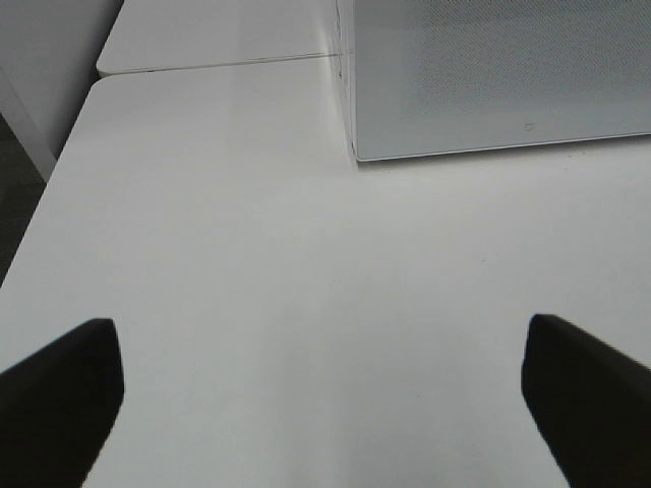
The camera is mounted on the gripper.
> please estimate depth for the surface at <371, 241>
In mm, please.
About 447 mm from the camera.
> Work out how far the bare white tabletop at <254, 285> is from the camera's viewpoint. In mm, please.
Estimated at 428 mm.
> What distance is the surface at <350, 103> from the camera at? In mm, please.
It's 471 mm away.
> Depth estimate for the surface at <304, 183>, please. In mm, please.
Around 503 mm.
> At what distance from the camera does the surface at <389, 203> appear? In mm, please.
Maybe 474 mm.
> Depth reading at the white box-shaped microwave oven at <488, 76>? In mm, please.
Its depth is about 434 mm.
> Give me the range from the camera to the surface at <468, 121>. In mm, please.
Maybe 468 mm.
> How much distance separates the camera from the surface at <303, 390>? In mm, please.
363 mm.
